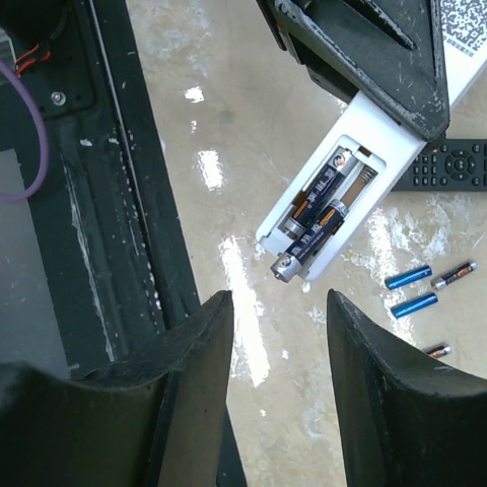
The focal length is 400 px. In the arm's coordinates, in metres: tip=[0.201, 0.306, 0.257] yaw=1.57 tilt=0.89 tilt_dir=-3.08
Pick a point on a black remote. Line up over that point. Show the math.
Black remote: at (459, 164)
Spot straight below the gripper: (301, 270)
Offset right in the picture ≈ 0.141 m
Offset up in the picture ≈ 0.095 m
Picture right, in the arm's axes = (cos(yaw), sin(yaw)) = (cos(1.57), sin(1.57)) = (0.001, 1.000)
Picture up, in the arm's axes = (-sin(yaw), cos(yaw)) = (-1.000, 0.001)
Move = offset right × picture right + offset up × picture up = 0.141 × (0.001, 1.000) + 0.095 × (-1.000, 0.001) = (-0.095, 0.141) m
Goal = tip + move = (0.201, 0.306) + (-0.095, 0.141) = (0.106, 0.447) m
Length of the move = √((-0.095)² + 0.141²) = 0.170 m
Lined up already (within 0.02 m)? 0.170 ≥ 0.02, so no
